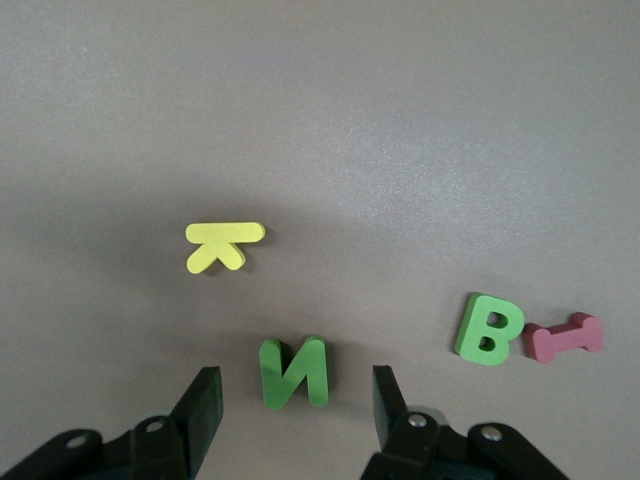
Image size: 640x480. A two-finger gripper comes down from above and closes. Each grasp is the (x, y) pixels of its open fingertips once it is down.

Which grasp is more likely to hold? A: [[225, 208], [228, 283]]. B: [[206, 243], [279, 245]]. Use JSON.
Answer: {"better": "A", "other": "finger_hits_object"}

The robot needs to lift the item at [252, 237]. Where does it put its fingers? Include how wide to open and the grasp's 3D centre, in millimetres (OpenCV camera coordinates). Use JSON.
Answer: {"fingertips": [[225, 197], [231, 292]], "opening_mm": 42, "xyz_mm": [-42, 2, 173]}

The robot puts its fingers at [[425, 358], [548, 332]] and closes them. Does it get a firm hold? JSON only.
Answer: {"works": false, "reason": "blocked"}

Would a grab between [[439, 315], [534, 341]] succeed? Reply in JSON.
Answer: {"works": false, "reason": "blocked"}

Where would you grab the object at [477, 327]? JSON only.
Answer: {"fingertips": [[483, 395], [490, 255]]}

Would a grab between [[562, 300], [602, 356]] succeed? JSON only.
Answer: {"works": true}

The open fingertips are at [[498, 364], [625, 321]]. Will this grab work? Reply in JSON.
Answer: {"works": false, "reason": "blocked"}

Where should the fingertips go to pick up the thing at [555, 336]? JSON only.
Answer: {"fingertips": [[562, 268], [566, 397]]}

